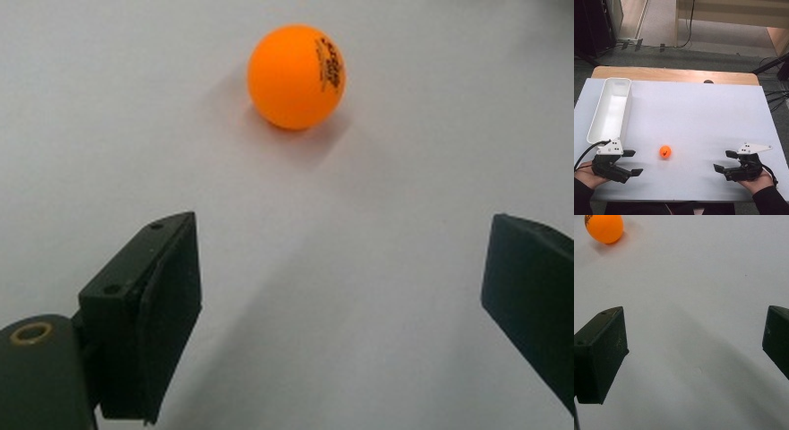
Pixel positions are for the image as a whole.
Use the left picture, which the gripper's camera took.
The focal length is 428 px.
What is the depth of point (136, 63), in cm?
19.1
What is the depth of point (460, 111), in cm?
21.5
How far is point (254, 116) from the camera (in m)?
0.19
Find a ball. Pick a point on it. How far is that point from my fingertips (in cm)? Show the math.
Where the fingertips would meet: pixel (337, 243), depth ≈ 11.2 cm
Ball: pixel (295, 77), depth ≈ 15.9 cm
Forward = object depth - fingertip depth = 15.9 - 11.2 = 4.7 cm
Right of the fingertips ≈ -1.1 cm
Down from the fingertips ≈ -6.1 cm
Straight-line distance = √(forward² + right² + down²) = √(4.7² + (-1.1)² + (-6.1)²) = 7.8 cm
